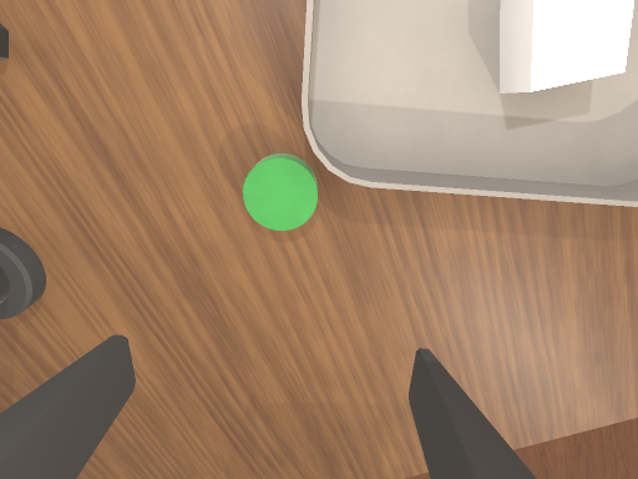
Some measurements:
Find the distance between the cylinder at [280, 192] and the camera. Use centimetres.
Close to 26.4 centimetres.
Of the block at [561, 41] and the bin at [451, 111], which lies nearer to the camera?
The block is the nearer one.
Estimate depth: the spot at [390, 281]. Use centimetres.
Depth: 32.3 centimetres.
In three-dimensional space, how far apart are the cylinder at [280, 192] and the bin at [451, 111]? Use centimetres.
Roughly 14.8 centimetres.
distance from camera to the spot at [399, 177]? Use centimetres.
Close to 25.0 centimetres.
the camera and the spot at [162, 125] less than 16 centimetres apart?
no
